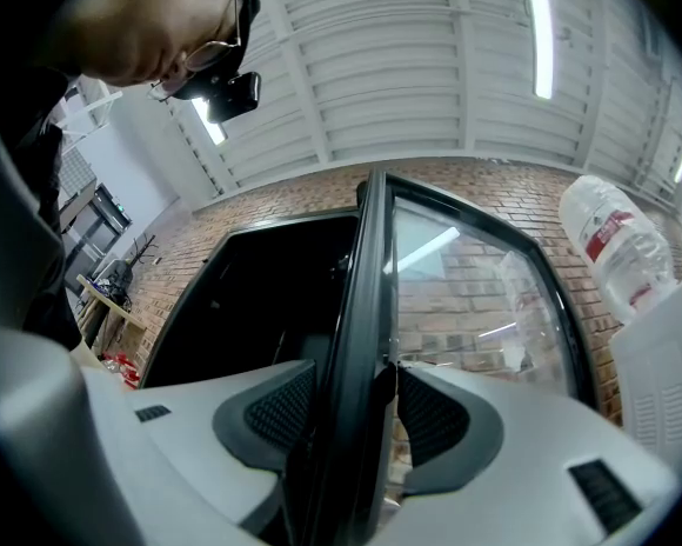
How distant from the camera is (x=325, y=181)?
4.409ft

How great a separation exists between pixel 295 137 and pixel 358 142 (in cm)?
69.1

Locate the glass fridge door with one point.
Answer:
(358, 330)

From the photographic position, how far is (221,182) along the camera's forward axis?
7.072ft

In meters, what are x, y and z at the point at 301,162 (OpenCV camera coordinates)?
(-0.478, -1.297, 1.889)

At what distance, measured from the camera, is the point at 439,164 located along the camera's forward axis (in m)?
1.12

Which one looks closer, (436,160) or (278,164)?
(436,160)

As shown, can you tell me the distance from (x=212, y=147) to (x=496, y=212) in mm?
3067

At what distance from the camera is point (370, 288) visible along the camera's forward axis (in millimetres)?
116

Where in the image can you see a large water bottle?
[616,242]

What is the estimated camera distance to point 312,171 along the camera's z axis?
63.50 inches

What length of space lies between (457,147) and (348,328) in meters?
2.19

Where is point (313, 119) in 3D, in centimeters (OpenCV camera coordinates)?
(-29.3, -151.4, 142.8)

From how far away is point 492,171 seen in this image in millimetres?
938

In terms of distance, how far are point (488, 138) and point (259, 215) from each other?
2256 mm

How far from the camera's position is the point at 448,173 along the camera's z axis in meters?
1.01

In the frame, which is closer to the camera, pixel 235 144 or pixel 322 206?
pixel 322 206

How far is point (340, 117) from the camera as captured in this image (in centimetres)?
145.8

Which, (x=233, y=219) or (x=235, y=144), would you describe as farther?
(x=235, y=144)
